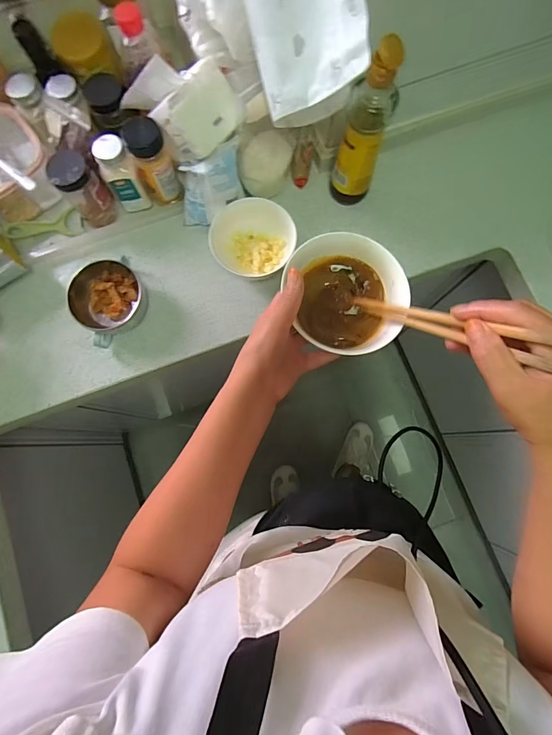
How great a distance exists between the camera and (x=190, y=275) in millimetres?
624

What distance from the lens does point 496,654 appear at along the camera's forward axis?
0.232 m

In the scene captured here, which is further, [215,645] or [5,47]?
[5,47]

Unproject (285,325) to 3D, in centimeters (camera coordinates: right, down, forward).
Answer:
(0.9, -3.9, 35.2)

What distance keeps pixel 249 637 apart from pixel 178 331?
477mm

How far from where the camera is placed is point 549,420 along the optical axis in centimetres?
25.2

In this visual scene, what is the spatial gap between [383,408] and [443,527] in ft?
1.450

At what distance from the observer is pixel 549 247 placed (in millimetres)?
642

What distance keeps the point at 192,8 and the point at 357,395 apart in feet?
3.834

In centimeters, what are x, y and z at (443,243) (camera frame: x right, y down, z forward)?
(29.0, -21.5, 66.0)

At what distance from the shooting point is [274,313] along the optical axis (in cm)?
35.5

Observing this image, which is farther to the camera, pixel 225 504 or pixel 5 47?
pixel 5 47

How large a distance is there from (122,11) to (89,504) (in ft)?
3.516

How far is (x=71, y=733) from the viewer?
160 mm

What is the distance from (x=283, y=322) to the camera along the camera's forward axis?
0.350m

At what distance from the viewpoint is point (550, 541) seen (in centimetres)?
28.7

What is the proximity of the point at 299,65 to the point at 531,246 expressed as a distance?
18.76 inches

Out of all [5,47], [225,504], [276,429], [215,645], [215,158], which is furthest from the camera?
[276,429]

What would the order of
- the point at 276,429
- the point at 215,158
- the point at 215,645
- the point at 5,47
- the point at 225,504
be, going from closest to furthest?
1. the point at 215,645
2. the point at 225,504
3. the point at 215,158
4. the point at 5,47
5. the point at 276,429

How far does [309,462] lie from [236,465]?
1.086m

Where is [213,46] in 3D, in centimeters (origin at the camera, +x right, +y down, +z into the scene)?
(-8.0, -41.1, 48.8)

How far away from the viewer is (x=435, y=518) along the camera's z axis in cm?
131.4
